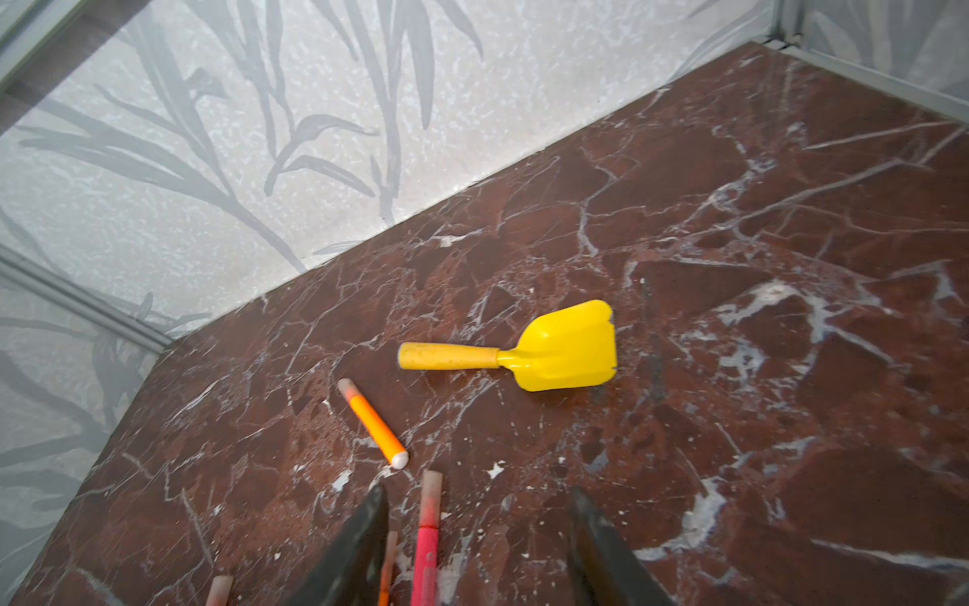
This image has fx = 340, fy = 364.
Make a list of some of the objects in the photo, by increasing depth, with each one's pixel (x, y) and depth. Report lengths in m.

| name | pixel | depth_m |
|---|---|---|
| pink marker | [421, 582] | 0.230 |
| yellow toy shovel | [573, 346] | 0.279 |
| orange marker | [393, 450] | 0.300 |

